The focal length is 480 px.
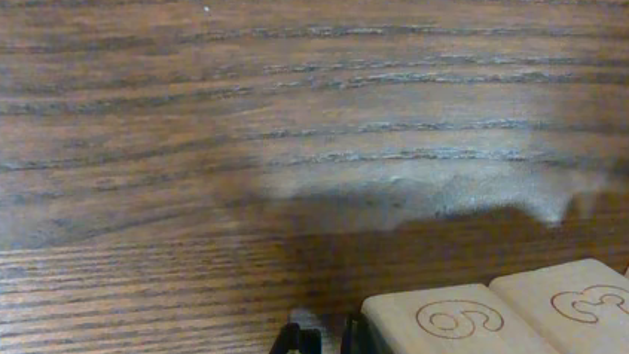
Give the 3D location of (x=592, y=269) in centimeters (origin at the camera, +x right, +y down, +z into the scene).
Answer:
(6.3, 2.1, 11.0)

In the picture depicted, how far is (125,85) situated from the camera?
7.3 cm

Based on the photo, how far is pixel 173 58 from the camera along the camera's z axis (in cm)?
7.4

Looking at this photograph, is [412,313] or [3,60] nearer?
[3,60]

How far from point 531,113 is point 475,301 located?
0.040m

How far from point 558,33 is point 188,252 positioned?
80 millimetres

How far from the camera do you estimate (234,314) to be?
0.303 feet

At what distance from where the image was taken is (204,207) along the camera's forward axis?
8.3 centimetres

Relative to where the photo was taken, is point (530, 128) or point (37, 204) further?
point (530, 128)

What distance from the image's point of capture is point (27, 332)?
82mm

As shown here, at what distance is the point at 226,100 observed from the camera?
78 mm

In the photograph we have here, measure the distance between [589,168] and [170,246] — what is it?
8.9cm

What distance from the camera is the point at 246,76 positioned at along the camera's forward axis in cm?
7.8

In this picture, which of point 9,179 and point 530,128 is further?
point 530,128

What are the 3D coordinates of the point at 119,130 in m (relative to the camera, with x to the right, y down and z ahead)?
(-0.030, -0.007, 0.075)

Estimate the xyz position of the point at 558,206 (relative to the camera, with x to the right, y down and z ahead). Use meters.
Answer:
(0.054, 0.006, 0.106)

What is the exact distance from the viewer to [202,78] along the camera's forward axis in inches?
2.99

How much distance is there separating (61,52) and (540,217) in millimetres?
97

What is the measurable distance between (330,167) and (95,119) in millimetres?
40

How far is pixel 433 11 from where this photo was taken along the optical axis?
8.3 centimetres

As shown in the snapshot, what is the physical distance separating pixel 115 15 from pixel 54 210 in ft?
0.105
